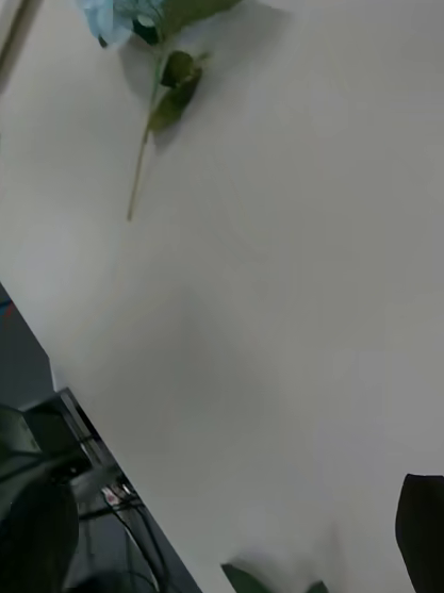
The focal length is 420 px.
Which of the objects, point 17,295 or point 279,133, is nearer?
point 279,133

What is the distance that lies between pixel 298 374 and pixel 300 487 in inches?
3.70

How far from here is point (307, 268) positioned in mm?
359

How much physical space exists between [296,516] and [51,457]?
468 millimetres

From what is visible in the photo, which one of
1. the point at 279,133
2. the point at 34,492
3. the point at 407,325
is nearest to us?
the point at 34,492

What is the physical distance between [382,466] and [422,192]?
210 mm

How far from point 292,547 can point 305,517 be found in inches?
1.17

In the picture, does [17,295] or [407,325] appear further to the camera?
[17,295]

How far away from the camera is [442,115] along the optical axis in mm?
303

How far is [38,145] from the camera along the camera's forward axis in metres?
0.598

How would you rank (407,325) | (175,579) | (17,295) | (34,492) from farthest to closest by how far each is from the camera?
(175,579) > (17,295) > (407,325) > (34,492)

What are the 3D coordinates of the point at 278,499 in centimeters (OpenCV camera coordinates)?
(4.9, 17.6, 36.5)

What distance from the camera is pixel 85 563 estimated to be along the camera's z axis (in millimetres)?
1550

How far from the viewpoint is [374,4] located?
0.334 meters

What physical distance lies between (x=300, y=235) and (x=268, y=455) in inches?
7.68

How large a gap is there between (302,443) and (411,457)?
86 millimetres

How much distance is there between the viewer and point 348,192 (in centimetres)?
34.1

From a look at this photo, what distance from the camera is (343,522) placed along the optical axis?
0.333 meters

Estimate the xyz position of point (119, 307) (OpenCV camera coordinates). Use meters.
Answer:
(-0.118, 0.012, 0.487)

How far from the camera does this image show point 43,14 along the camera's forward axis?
2.014ft

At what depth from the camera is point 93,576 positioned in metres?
1.527

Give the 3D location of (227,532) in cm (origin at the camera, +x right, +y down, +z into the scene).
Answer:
(0.5, 21.9, 39.3)

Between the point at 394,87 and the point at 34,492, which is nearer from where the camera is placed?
the point at 34,492
